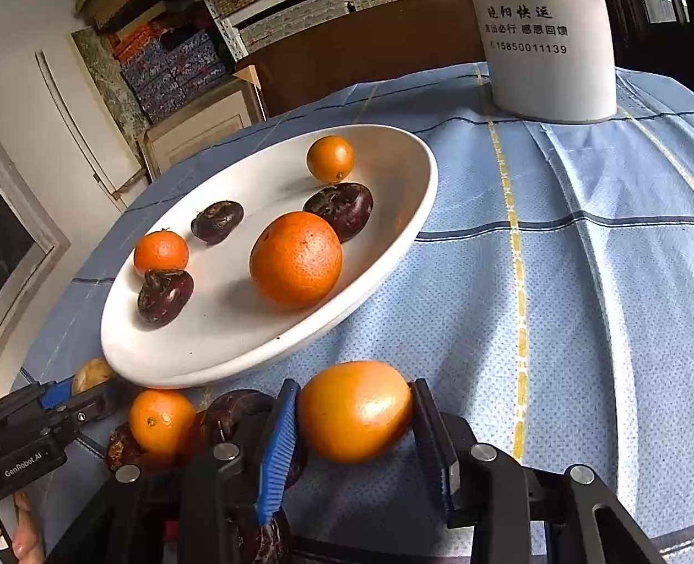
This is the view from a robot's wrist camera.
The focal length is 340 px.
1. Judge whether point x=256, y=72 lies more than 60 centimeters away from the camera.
Yes
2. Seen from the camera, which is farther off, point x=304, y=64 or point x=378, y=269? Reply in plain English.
Looks like point x=304, y=64.
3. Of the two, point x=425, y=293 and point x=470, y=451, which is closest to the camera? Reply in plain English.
It looks like point x=470, y=451 is nearer.
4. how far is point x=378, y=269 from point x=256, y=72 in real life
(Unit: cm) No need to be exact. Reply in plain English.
Roughly 119 centimeters in a straight line.
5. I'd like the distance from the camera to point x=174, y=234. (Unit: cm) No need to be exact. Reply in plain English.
24 centimeters from the camera.
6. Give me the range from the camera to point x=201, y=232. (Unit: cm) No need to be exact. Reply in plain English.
26 centimeters, roughly.
